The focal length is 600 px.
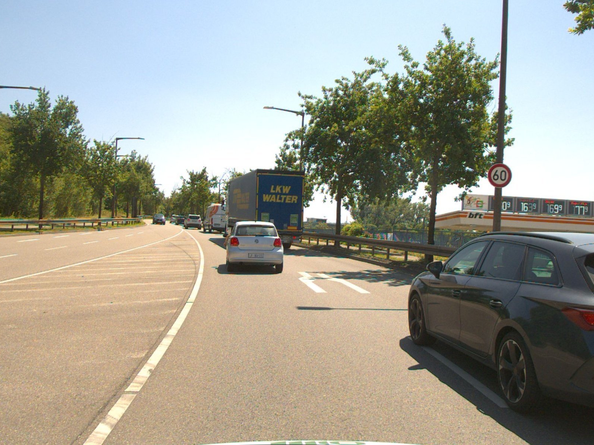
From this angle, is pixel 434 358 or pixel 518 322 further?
pixel 434 358

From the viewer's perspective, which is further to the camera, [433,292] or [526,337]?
[433,292]

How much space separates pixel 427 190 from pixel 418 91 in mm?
4605

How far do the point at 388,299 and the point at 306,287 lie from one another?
2421 millimetres

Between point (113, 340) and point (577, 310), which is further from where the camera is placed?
point (113, 340)

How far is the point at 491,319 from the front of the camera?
5513mm

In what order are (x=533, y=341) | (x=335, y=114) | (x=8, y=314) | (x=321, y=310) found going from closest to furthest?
(x=533, y=341) < (x=8, y=314) < (x=321, y=310) < (x=335, y=114)

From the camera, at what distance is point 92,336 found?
25.2 feet

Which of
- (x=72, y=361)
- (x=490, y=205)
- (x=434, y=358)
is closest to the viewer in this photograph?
(x=72, y=361)

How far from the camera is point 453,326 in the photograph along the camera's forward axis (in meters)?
6.53

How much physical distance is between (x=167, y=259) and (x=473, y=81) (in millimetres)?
12027

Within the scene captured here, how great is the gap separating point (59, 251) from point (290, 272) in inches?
478

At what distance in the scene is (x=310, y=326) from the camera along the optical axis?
342 inches

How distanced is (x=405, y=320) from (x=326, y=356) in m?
2.99

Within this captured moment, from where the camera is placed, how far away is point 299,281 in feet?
50.4

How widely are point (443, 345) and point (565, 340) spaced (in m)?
2.97

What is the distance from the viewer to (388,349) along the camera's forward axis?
736 centimetres

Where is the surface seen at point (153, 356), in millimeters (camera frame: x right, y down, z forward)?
(-1585, 1406, 6592)

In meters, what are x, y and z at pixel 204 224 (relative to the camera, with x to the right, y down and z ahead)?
(-10.88, 0.24, 70.51)

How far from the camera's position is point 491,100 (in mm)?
18573

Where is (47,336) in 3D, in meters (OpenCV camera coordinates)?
(-3.19, 1.39, 7.62)

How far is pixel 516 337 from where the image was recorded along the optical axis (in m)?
5.17

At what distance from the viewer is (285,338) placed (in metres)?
7.88
